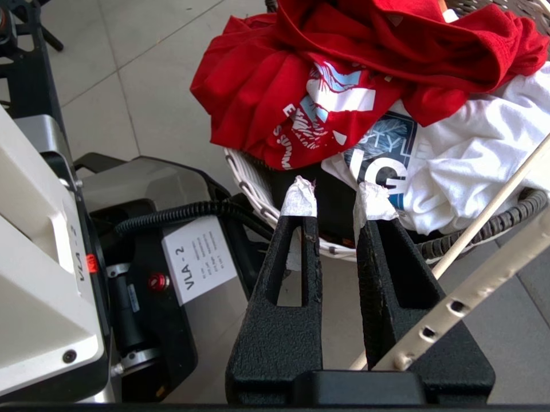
does the spot at pixel (61, 32) exceed 180 cm in distance from the camera
Nope
Report the point-to-point distance between the spot at pixel (499, 320) and the spot at pixel (59, 315).
60.3 cm
If you measured straight from the spot at pixel (154, 261) to the spot at pixel (164, 341) with a ruler, what would you get?
11.4 cm
